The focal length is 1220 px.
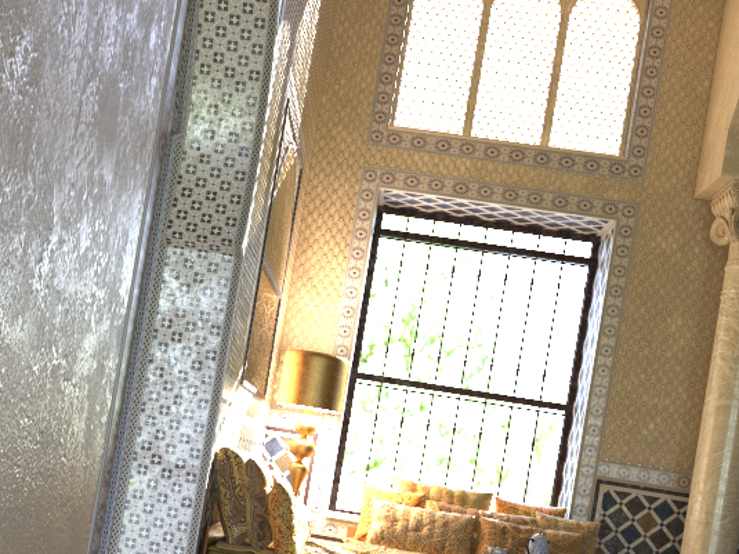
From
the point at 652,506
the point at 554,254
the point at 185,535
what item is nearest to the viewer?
the point at 185,535

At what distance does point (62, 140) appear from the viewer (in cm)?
448

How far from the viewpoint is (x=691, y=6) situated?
15.3 metres

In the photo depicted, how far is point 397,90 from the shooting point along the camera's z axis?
15460 mm

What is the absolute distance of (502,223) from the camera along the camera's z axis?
1592 cm

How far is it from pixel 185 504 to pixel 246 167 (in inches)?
107

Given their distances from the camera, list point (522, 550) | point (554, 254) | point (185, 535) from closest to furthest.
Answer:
1. point (185, 535)
2. point (522, 550)
3. point (554, 254)

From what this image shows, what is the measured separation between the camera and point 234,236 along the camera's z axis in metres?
9.67

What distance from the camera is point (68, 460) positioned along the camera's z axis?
16.9 feet

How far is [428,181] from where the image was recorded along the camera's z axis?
15.0m

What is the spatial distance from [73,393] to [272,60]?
5.25 metres

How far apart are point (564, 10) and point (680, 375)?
4.61 meters

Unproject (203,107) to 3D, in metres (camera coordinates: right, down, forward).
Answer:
(-1.33, -1.35, 9.94)

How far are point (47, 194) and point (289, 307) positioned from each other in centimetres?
1044

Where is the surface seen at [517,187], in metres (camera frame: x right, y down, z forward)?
(1.72, -1.03, 15.01)

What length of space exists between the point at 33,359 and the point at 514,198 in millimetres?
11012

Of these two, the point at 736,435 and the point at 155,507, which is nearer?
the point at 155,507

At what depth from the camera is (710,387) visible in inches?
547

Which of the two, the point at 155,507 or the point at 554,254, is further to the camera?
the point at 554,254

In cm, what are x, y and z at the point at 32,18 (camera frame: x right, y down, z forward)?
(-108, -83, 397)

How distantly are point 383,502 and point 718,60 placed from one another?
6.41m

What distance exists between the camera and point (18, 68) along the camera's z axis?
3890mm

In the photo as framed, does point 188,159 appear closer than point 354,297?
Yes
